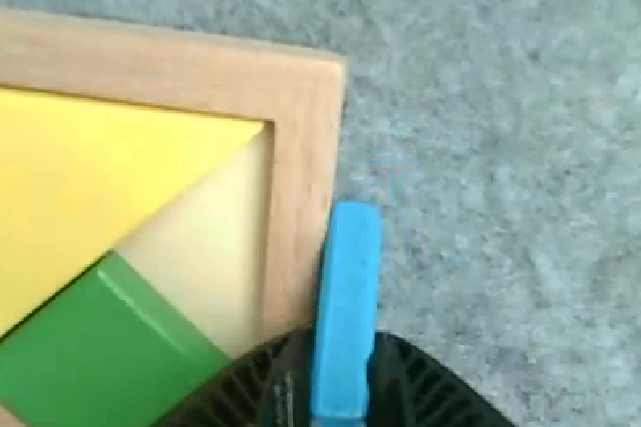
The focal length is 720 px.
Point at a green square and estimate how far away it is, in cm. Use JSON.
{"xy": [103, 356], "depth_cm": 12.7}
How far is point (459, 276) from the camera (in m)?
0.133
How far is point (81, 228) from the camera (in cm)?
11.9
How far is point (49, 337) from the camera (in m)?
0.126
